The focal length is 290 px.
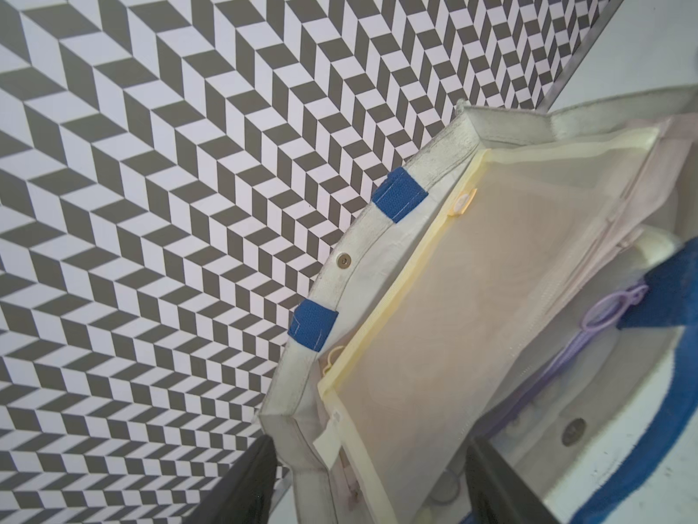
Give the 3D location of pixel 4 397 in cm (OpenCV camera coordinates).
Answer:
(-35.1, 12.9, 29.1)

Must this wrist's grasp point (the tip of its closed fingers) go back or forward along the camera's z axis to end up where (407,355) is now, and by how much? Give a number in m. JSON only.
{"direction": "forward", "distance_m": 0.099}

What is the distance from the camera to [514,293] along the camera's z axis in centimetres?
15.5

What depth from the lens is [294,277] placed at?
404 mm

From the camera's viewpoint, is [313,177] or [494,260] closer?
[494,260]

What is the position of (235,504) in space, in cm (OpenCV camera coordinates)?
(-2.5, 4.9, 6.1)

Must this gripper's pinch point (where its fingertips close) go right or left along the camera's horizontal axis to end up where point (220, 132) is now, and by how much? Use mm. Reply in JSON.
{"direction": "left", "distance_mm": 129}

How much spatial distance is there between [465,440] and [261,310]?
1.012 feet

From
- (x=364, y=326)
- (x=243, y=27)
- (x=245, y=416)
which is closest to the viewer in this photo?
(x=364, y=326)

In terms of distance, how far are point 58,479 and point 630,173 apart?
60.2 cm

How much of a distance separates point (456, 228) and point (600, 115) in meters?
0.102

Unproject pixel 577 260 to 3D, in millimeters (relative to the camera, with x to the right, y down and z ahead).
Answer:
(108, 0, 139)

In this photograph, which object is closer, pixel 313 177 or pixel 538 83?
pixel 313 177

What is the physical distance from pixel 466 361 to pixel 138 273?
1.076 ft

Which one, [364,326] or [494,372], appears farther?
[364,326]

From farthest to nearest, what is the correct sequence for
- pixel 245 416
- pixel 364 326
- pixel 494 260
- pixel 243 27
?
1. pixel 245 416
2. pixel 243 27
3. pixel 364 326
4. pixel 494 260

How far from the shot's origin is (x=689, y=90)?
14.5cm

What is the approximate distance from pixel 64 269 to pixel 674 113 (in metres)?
0.460

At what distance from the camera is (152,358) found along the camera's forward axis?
1.143ft

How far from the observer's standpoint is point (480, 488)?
0.076m

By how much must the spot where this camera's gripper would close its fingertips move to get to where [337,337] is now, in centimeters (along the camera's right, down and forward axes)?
(-1.0, 1.1, 17.2)

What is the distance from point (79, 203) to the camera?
0.873 feet

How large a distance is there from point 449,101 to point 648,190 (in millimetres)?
333

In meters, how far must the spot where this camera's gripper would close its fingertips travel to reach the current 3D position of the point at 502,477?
0.045

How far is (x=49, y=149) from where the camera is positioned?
244 mm

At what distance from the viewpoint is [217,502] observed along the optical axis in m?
0.061

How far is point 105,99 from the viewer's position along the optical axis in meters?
0.250
